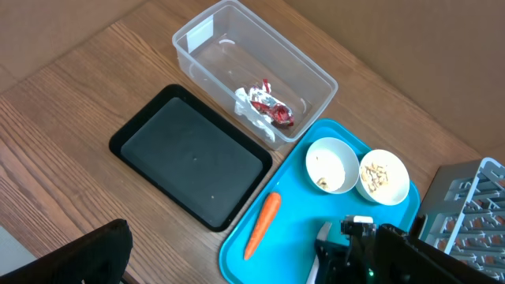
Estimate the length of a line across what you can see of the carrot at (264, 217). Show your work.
Real size ~ 13.6 cm
Opposite edges: (244, 259), (277, 193)
Apparent size = sqrt((277 - 244)**2 + (259 - 193)**2) = 74 px
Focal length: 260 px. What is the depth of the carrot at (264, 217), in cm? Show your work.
Distance from the camera = focal length * real size / apparent size = 260 * 13.6 / 74 = 47.8 cm
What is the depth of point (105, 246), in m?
0.079
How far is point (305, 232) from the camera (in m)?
0.519
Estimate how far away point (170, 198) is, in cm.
48.9
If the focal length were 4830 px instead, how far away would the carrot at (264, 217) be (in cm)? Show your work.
Distance from the camera = focal length * real size / apparent size = 4830 * 13.6 / 74 = 887.7 cm
